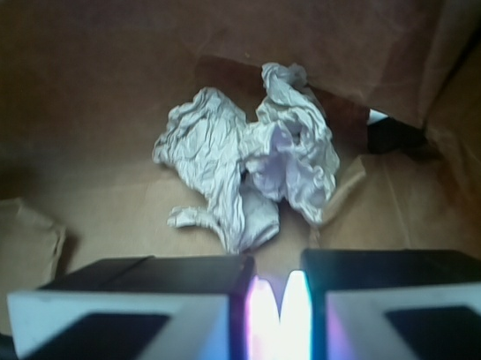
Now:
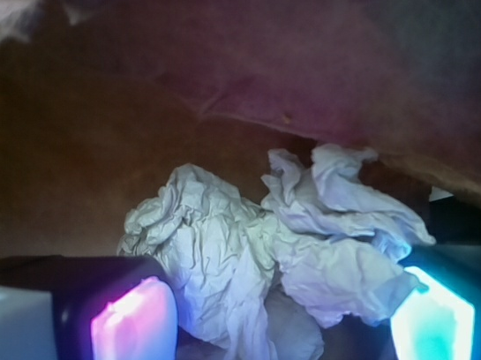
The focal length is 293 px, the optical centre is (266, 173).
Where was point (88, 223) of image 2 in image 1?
[120, 144]
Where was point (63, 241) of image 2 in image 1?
[102, 158]
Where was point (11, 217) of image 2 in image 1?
[63, 141]
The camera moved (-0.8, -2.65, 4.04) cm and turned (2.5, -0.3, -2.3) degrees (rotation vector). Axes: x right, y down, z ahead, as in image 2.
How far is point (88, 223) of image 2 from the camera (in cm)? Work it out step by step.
In image 1: (120, 144)
Lens distortion: too large to triangulate
Estimated depth ~ 9.2 cm
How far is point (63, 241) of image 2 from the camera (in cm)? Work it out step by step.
In image 1: (102, 158)
Lens distortion: too large to triangulate
Estimated depth ~ 9.1 cm
